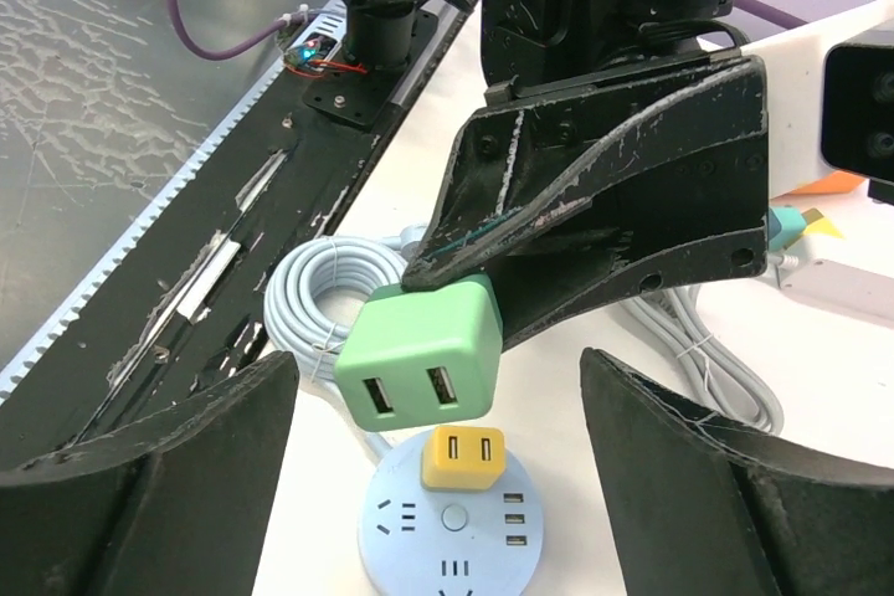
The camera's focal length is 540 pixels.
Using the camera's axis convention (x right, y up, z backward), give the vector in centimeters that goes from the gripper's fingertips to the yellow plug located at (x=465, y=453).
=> (1.4, -6.5, -13.5)
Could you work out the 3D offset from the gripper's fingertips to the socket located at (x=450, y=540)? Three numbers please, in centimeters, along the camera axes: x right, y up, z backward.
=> (0.6, -12.0, -15.4)
